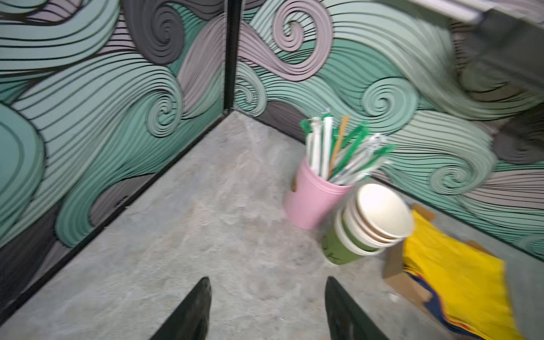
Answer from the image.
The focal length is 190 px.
Query: How far would I have to move to get from point column 400, row 42 to point column 125, row 194 in a straight line?
(A) 1.35 metres (B) 2.65 metres (C) 0.68 metres
Result: C
Query: How far away does point column 125, row 194 sit from the point where this was shot?
(A) 0.82 metres (B) 0.43 metres
Result: B
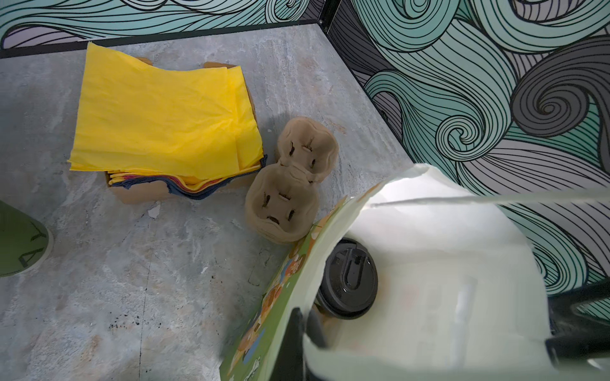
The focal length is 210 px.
Query: How far would I have to move to get from point column 116, row 211 to point column 72, row 306 in a straight line?
(A) 0.22 metres (B) 0.12 metres (C) 0.75 metres (D) 0.40 metres
Result: B
Query: How far away does point column 175, row 57 sit from the point where this was shot?
(A) 0.20 metres (B) 0.43 metres (C) 0.93 metres (D) 1.98 metres
Result: B
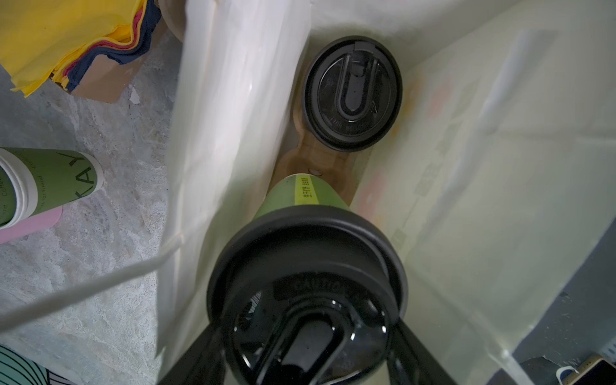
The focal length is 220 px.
Query: How far would I have to move to get from point column 102, row 42 to point column 56, row 368 in a straight line?
(A) 0.41 metres (B) 0.60 metres (C) 0.19 metres (D) 0.28 metres
Result: B
Query: How far away does point column 114, row 101 sit from the point where this was shot?
(A) 0.31 metres (B) 0.16 metres
Result: A
